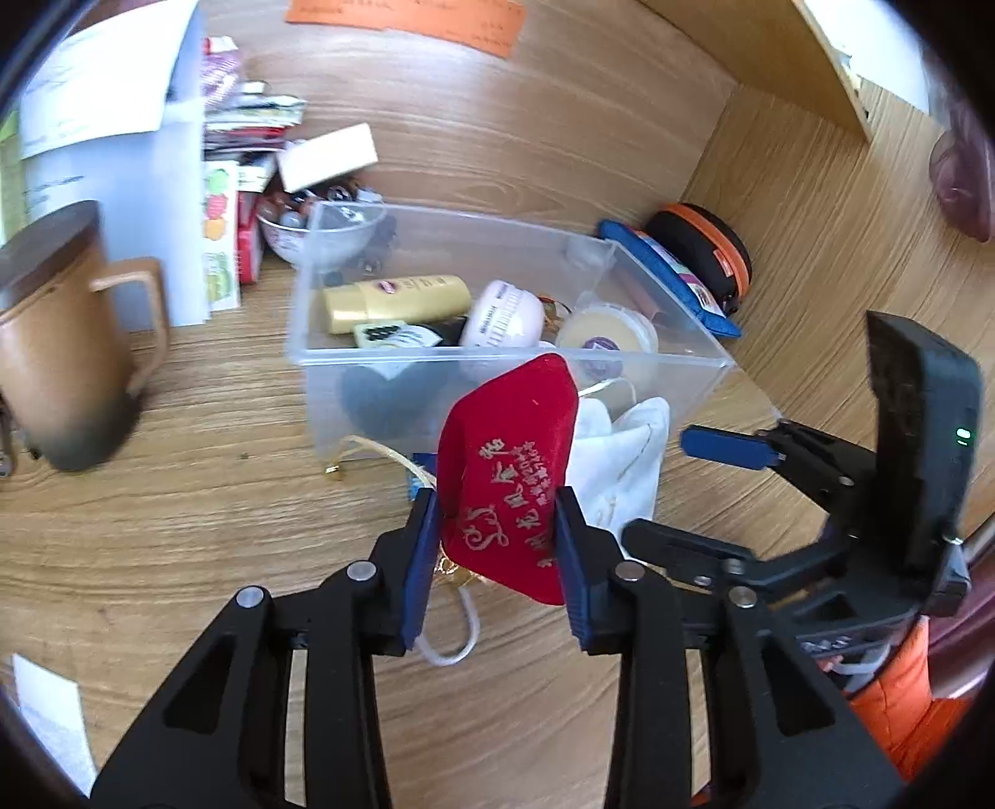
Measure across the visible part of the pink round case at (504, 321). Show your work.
Physical span: about 4.0 cm
Opposite edges: (471, 310), (541, 333)
Span in pixels = sqrt((541 - 471)^2 + (333 - 310)^2) = 74 px
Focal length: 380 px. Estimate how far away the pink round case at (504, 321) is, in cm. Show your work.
Distance from the camera = focal length * physical span / span in pixels = 380 * 4.0 / 74 = 20.5 cm
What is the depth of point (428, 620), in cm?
13.9
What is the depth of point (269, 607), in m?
0.062
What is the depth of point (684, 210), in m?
0.399
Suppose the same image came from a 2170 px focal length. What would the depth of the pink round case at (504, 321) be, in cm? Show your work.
Distance from the camera = focal length * physical span / span in pixels = 2170 * 4.0 / 74 = 117.3 cm
